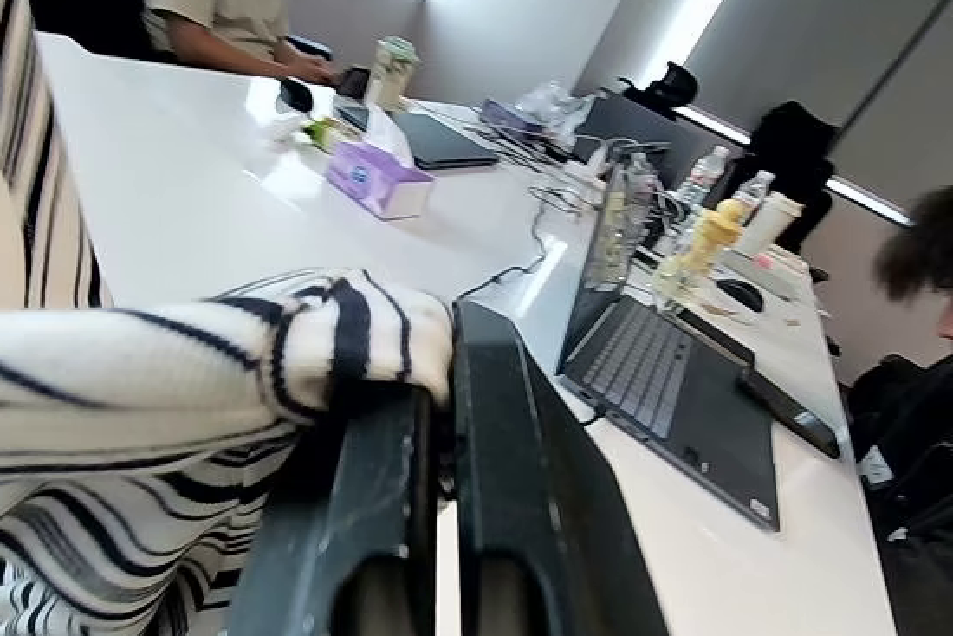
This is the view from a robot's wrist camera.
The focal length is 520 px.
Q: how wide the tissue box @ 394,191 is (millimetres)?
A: 81 mm or so.
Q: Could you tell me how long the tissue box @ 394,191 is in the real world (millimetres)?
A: 148 mm end to end.
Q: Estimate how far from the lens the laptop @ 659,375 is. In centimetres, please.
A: I'd say 68.7 cm.
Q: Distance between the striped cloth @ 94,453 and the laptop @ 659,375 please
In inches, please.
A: That's roughly 27.5 in.
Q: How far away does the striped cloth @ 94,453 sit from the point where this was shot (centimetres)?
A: 7.3 cm, roughly.
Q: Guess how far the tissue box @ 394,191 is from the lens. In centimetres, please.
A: Somewhere near 73.0 cm.
